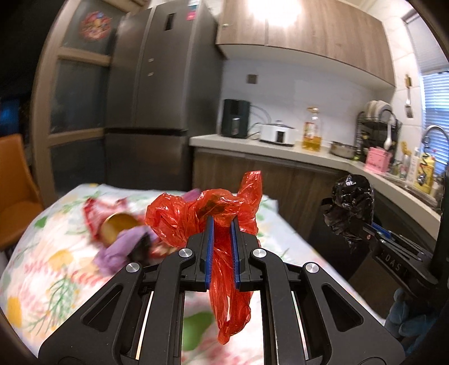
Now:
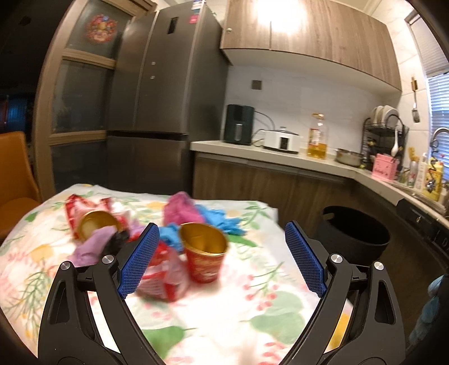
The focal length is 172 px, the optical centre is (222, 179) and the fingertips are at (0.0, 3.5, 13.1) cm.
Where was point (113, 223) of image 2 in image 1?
[136, 223]
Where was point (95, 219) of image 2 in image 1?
[112, 221]
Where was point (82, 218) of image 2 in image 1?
[104, 222]
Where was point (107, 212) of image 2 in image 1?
[126, 213]
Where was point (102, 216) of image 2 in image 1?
[121, 217]
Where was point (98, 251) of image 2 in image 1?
[128, 251]
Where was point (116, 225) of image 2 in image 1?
[143, 225]
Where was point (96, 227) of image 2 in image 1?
[115, 228]
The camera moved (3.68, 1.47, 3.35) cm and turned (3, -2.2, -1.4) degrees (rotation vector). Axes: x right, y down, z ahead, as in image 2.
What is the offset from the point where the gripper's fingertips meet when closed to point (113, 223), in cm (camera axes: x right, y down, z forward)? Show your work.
Same point in image 1: (136, 223)
Lens distortion: too large to triangulate
Depth ≈ 24.2 cm
Right of the camera ≈ -18.6 cm
Down from the camera ≈ 7.5 cm
From the fingertips = (right, down, depth) - fingertips = (-18.6, 7.5, 24.2) - (0.0, 3.5, 13.1) = (-18.6, 4.0, 11.1) cm
Between the fingers? no
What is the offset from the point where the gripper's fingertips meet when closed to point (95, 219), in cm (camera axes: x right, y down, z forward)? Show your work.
Same point in image 1: (112, 221)
Lens distortion: too large to triangulate
Depth ≈ 21.8 cm
Right of the camera ≈ -21.0 cm
Down from the camera ≈ 6.7 cm
From the fingertips = (right, down, depth) - fingertips = (-21.0, 6.7, 21.8) - (0.0, 3.5, 13.1) = (-21.0, 3.2, 8.7) cm
Between the fingers? no
